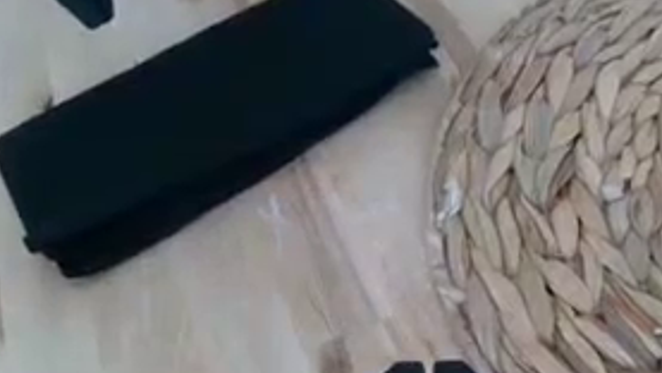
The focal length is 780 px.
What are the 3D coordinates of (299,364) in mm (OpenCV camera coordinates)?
(-13, 76, 328)

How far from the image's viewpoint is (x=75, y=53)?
0.50 m

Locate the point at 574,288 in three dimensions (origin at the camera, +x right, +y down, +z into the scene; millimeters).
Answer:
(101, 42, 316)

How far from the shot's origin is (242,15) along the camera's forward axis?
0.47 metres

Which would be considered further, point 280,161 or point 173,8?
point 173,8

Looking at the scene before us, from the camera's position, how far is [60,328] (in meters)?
0.36

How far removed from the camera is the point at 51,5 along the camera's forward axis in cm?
53.4

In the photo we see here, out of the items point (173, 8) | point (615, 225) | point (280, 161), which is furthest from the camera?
point (173, 8)

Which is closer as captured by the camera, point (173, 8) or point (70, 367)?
point (70, 367)

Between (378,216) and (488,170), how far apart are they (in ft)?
0.18

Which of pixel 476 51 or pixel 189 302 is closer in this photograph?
pixel 189 302

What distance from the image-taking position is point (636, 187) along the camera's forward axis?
344 mm

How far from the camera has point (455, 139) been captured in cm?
38.3

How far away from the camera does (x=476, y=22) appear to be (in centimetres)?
44.6

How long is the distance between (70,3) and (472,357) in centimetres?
22.1

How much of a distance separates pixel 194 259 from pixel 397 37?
0.17m

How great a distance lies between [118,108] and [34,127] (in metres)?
0.05

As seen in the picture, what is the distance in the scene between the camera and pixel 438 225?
1.155 feet

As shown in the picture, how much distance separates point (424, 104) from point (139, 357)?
191mm

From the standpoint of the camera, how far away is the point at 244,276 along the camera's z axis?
0.36 m

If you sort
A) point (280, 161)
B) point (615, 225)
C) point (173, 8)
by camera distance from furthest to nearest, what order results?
point (173, 8)
point (280, 161)
point (615, 225)

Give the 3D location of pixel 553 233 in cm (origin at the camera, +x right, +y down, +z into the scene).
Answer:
(9.8, 2.1, 33.6)
